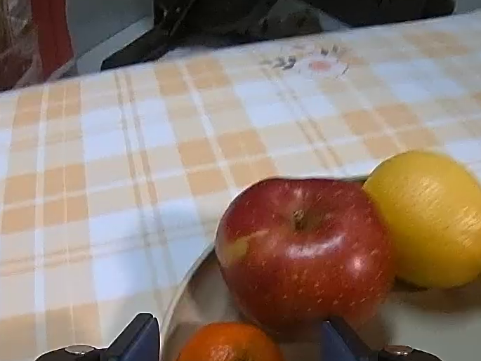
Verify: width of the red apple > 3 cm?
=> yes
I'd like to know which is nearer the camera: the red apple or the beige plate.
=> red apple
Let me know the depth of the lemon. (Unit: centimetres) Number only.
=> 19.1
